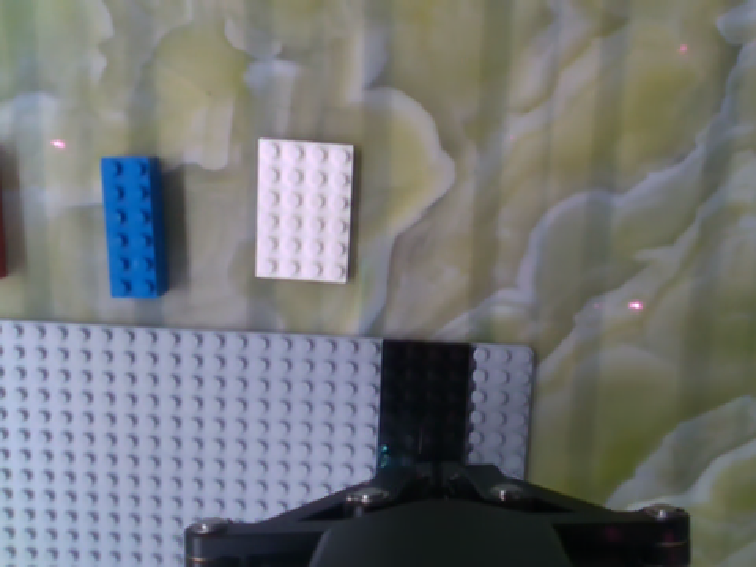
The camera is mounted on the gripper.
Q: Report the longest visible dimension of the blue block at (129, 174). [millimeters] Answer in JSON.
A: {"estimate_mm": 47}
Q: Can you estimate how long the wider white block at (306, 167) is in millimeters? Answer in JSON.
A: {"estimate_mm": 48}
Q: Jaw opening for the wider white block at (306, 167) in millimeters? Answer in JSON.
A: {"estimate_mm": 32}
